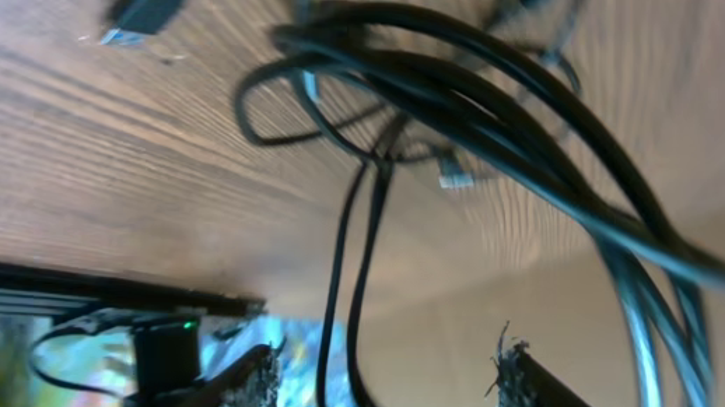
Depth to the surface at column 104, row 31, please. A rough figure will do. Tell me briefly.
Estimated at 18 cm.

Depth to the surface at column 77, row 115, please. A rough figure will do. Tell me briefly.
Estimated at 21 cm.

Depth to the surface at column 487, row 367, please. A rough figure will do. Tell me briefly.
Estimated at 87 cm.

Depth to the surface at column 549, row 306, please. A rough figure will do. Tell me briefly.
Estimated at 85 cm.

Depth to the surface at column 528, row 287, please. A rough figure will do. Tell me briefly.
Estimated at 88 cm.

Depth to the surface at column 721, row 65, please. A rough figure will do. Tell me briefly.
Estimated at 30 cm.

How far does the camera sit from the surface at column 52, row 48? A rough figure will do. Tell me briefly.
Close to 18 cm.

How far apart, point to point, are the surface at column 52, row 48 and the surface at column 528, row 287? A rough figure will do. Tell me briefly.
Best guess: 86 cm.

